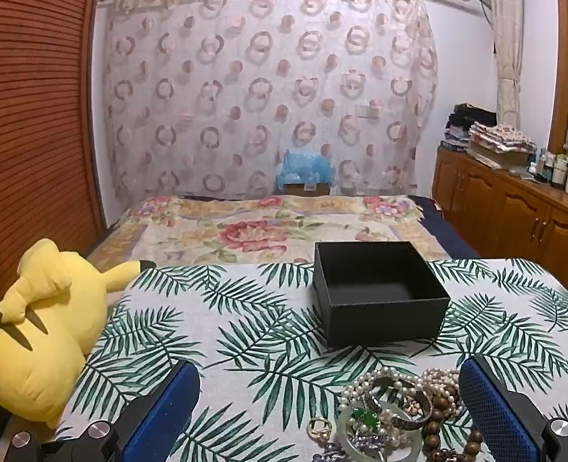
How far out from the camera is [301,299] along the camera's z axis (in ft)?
1.278

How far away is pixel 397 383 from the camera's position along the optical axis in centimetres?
24.5

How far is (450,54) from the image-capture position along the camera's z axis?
73.56 inches

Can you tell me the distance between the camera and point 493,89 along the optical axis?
75.14 inches

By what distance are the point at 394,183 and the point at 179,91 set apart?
1.634m

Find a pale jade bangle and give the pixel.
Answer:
(379, 458)

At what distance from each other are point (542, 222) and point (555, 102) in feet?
2.965

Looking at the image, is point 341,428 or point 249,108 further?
point 249,108

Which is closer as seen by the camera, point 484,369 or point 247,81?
point 484,369

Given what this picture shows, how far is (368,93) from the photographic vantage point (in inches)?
79.06

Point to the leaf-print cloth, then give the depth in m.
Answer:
[245,364], 0.295 m

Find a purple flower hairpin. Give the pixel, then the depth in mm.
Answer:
(326, 458), 192 mm

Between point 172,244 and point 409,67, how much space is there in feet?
6.224

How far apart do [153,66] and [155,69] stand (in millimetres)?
33

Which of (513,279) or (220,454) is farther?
(513,279)

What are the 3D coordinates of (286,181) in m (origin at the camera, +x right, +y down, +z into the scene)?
(0.010, -0.334, 2.138)

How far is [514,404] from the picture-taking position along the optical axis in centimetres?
6.2

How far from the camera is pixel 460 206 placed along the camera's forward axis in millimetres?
1900

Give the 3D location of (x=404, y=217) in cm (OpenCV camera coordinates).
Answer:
(55.1, -7.2, 141.4)

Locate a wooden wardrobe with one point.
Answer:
(6,124)

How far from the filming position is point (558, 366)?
9.63 inches

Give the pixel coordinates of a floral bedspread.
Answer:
(277, 228)

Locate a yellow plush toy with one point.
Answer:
(36,332)
